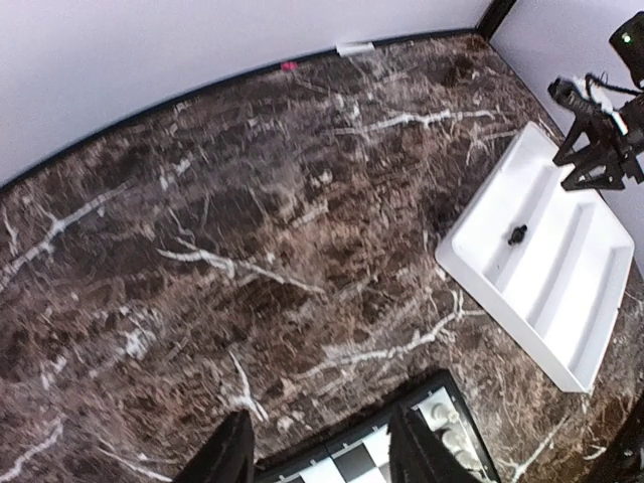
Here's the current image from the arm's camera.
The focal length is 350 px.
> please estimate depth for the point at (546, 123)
19.0 in.
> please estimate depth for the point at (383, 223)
14.5 in.
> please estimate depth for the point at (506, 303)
12.4 in.
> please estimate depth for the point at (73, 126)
13.4 in.
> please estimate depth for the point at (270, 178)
14.4 in.
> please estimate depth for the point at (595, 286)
15.2 in.
